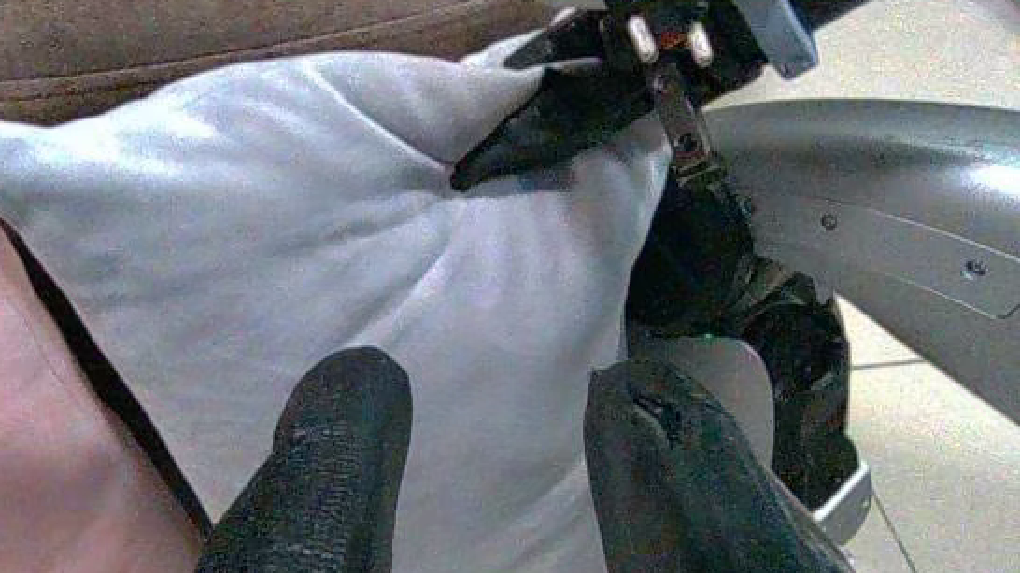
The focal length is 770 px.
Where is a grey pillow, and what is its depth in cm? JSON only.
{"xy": [255, 219], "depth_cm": 24.1}
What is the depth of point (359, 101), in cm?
23.9
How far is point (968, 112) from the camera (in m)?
0.254
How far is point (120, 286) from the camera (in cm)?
24.6
